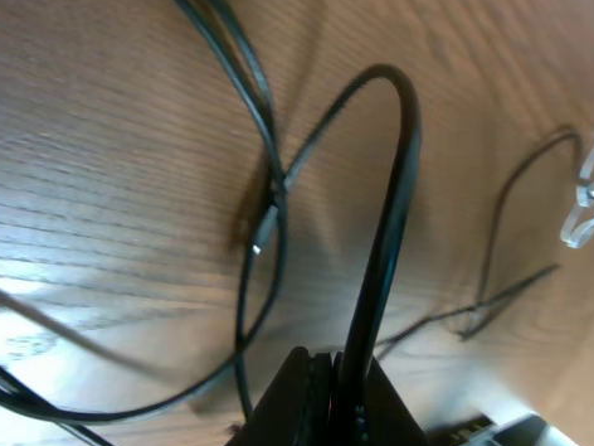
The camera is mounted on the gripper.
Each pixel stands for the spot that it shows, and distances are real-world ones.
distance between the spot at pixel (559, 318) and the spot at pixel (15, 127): 76.0 centimeters.
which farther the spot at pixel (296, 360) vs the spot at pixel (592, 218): The spot at pixel (592, 218).
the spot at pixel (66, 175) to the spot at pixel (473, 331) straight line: 44.7 centimeters.
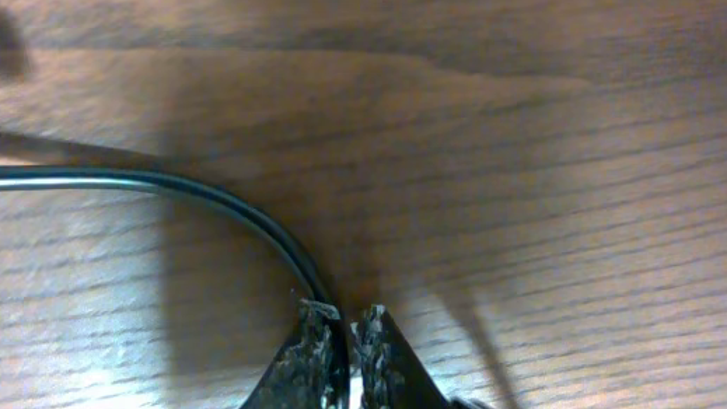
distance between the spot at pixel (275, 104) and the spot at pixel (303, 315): 4.3 centimeters.
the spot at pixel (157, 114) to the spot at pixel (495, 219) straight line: 7.3 centimeters.
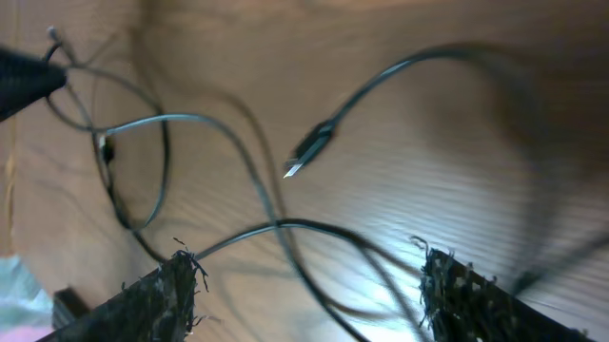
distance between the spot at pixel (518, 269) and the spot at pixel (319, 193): 11.6 centimeters.
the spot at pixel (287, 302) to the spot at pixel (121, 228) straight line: 26.6 centimeters.
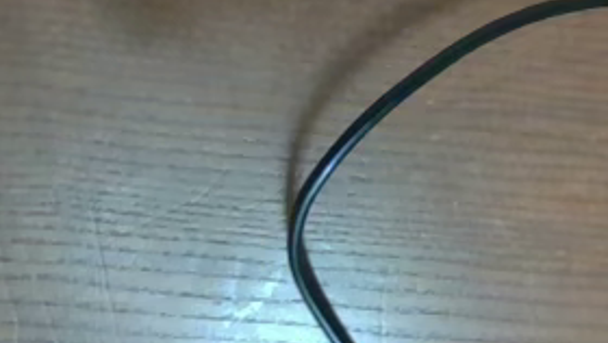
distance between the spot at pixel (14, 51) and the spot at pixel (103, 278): 7.1 centimeters.
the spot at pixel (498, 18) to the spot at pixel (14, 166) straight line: 14.7 centimeters.
